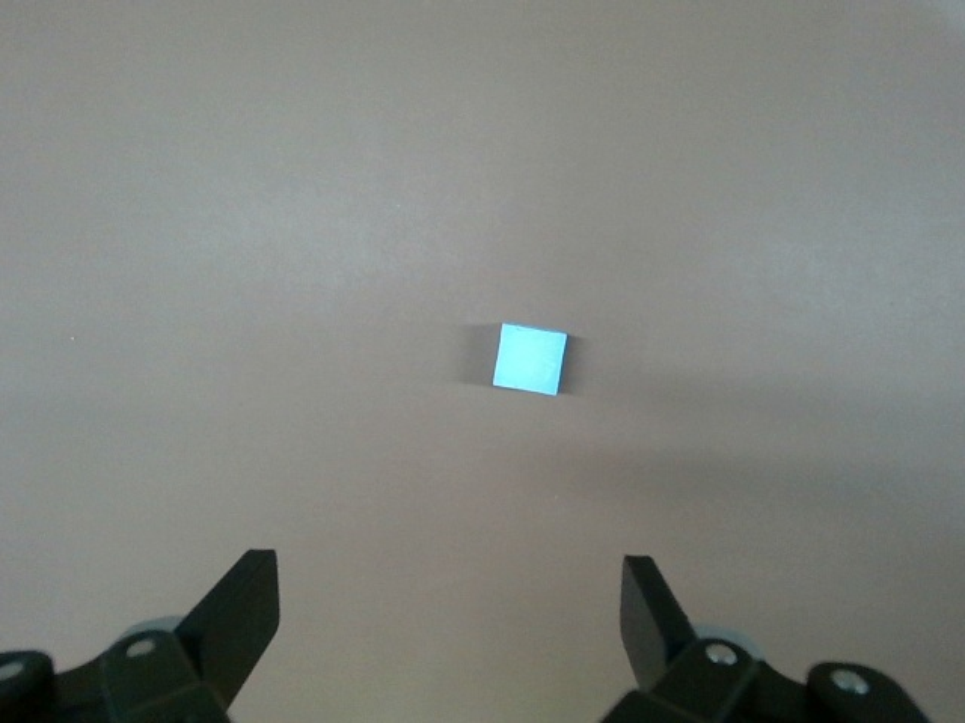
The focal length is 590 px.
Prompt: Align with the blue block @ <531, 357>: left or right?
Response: Right for the blue block @ <531, 357>.

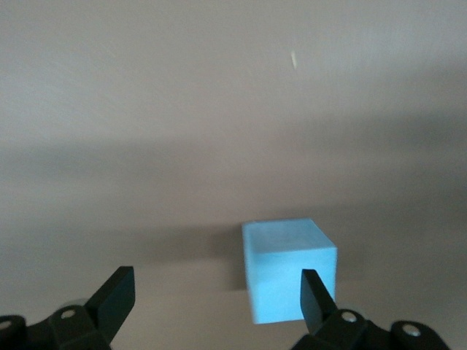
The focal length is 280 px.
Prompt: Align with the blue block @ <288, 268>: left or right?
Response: Right for the blue block @ <288, 268>.

